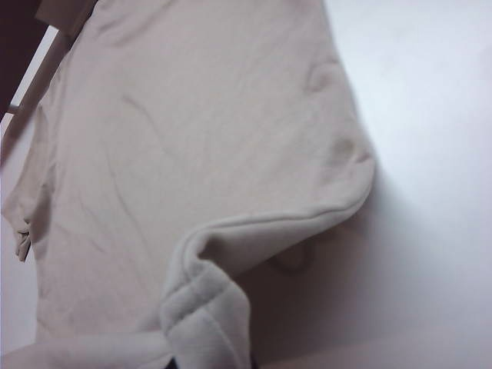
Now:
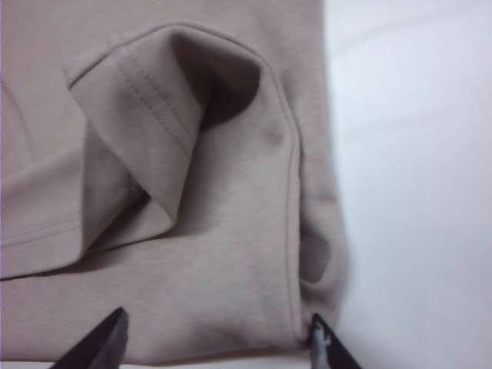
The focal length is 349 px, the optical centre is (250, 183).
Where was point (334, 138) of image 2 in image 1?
[334, 38]
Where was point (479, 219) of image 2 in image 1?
[414, 40]
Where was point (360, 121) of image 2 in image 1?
[346, 22]
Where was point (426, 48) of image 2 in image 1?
out of view
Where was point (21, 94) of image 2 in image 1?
[146, 104]
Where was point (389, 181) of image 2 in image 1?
[366, 45]
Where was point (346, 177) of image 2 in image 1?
[343, 55]
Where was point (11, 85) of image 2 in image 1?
[139, 102]
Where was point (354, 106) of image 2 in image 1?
[342, 17]
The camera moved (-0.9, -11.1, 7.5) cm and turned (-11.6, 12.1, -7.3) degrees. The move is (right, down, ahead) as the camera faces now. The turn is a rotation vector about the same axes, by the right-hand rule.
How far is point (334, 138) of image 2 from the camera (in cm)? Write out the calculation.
In image 1: (334, 38)
Lens distortion: small
Without the rotation = (334, 38) rotated by (11.6, -12.1, 7.3) degrees = (287, -38)
Disparity in y = -38 - 138 = -176 px
Pixels from centre = -38 - 183 = -221 px
Depth = (focal length · move down - pixels from centre · move ahead) / disparity = (349 · (-11.1) - (-221) · 7.5) / (-176) = (-3873.9 - (-1657.5)) / (-176) = -2216.4 / (-176) = 12.6 cm
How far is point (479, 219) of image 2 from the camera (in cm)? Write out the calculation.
In image 1: (414, 40)
Lens distortion: small
Without the rotation = (414, 40) rotated by (11.6, -12.1, 7.3) degrees = (364, -16)
Disparity in y = -16 - 219 = -235 px
Pixels from centre = -16 - 183 = -199 px
Depth = (focal length · move down - pixels from centre · move ahead) / disparity = (349 · (-11.1) - (-199) · 7.5) / (-235) = (-3873.9 - (-1492.5)) / (-235) = -2381.4 / (-235) = 10.1 cm
